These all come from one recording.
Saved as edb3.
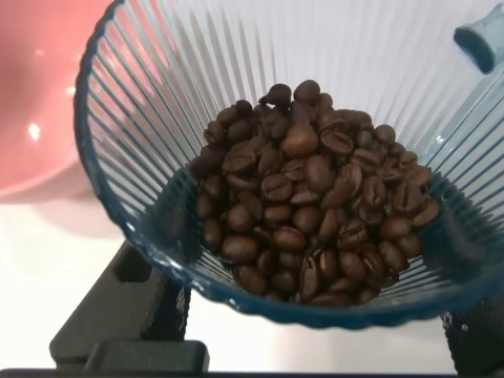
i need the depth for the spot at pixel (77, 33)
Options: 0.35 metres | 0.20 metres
0.20 metres
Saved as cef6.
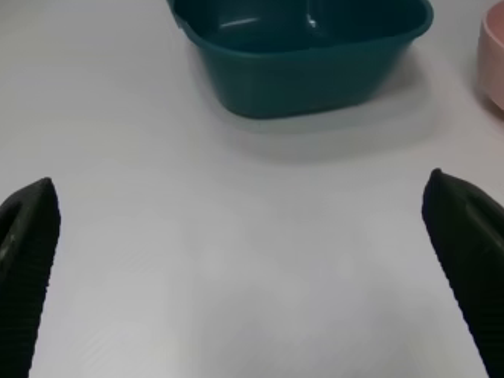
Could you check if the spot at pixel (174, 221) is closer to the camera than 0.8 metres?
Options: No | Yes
Yes
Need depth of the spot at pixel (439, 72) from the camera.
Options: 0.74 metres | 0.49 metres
0.49 metres
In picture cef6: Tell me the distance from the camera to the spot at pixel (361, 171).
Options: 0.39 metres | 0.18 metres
0.39 metres
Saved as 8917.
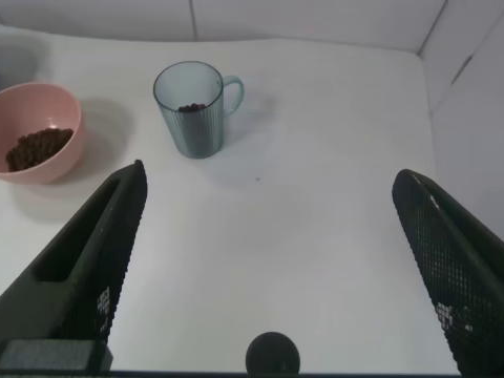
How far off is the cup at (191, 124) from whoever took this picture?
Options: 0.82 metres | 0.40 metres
0.40 metres
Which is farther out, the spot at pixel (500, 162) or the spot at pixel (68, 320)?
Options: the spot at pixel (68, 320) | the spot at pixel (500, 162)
the spot at pixel (500, 162)
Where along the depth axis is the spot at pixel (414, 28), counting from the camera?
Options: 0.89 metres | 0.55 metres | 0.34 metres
0.55 metres
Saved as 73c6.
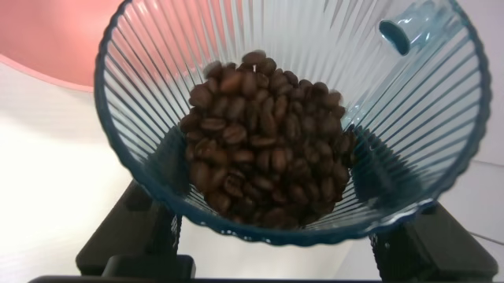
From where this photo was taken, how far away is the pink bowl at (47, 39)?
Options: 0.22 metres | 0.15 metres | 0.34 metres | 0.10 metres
0.15 metres
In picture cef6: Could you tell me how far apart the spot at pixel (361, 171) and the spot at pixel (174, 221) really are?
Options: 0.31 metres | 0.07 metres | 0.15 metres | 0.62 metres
0.15 metres
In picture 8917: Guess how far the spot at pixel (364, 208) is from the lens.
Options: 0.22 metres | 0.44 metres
0.44 metres
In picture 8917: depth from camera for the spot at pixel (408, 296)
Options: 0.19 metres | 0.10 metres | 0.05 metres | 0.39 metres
0.39 metres
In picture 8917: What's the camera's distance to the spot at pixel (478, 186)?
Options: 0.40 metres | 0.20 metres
0.40 metres
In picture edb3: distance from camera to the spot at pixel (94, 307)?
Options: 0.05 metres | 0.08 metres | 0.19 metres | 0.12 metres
0.08 metres
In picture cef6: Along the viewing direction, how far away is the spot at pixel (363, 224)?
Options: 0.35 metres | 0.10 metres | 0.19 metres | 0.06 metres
0.35 metres
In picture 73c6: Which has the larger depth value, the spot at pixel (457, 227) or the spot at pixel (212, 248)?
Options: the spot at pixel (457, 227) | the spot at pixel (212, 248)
the spot at pixel (212, 248)
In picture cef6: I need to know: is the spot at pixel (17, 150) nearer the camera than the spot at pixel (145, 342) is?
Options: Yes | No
No
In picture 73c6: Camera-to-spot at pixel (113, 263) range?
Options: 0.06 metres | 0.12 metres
0.06 metres
